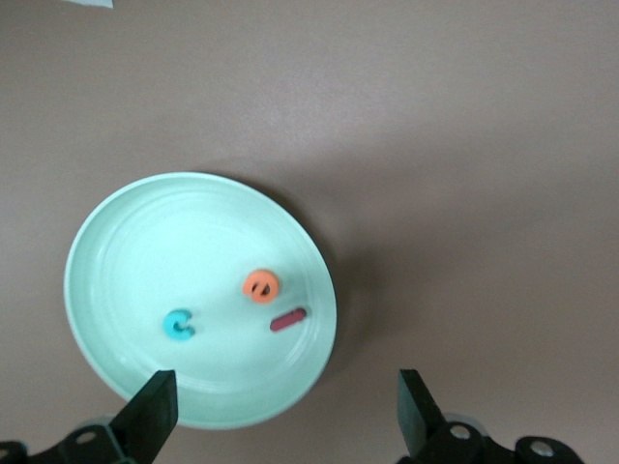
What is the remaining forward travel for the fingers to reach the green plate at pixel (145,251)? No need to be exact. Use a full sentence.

Only counting the approach direction, the green plate is forward of the fingertip plane by 119 mm.

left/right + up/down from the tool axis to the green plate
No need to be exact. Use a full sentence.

The end effector points straight at the green plate after shifting 115 mm to the left and 40 mm up.

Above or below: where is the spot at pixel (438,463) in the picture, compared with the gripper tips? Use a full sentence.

In the picture, the spot at pixel (438,463) is below the gripper tips.

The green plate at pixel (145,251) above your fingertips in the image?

Yes.

